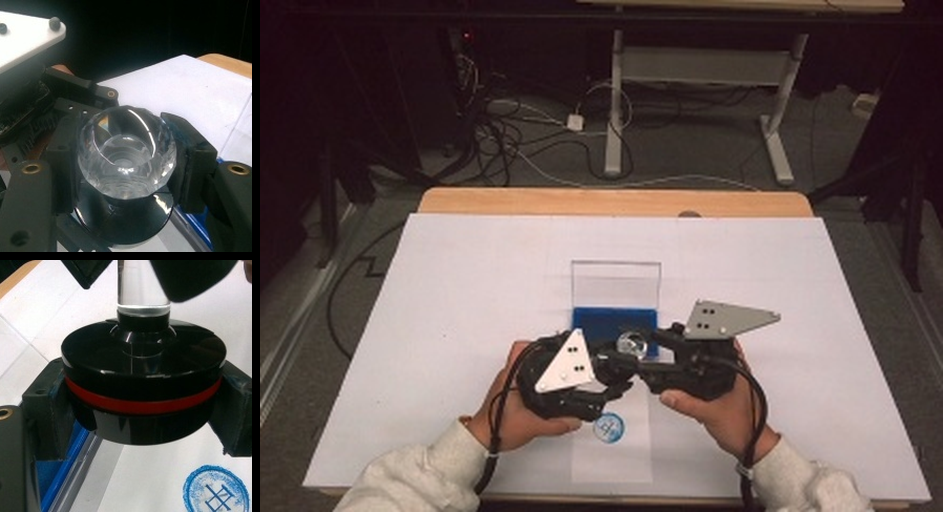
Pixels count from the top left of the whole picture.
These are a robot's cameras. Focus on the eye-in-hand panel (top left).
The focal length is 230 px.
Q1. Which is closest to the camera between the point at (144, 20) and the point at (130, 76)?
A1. Should be the point at (130, 76).

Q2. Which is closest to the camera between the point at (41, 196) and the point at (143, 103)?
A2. Should be the point at (41, 196).

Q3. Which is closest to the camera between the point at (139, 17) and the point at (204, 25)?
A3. Should be the point at (139, 17).

